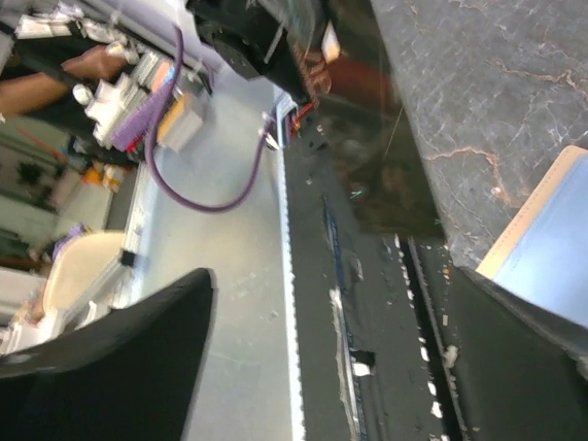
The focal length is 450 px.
ok so the spot at (67, 279) and the spot at (235, 136), which one is further away from the camera in this shot -> The spot at (67, 279), I'd say.
ok so the spot at (103, 336) and the spot at (24, 56), which one is further away from the camera in this shot -> The spot at (24, 56), I'd say.
ok so the spot at (559, 133) and the spot at (300, 30), which one is further away from the camera in this shot -> The spot at (559, 133), I'd say.
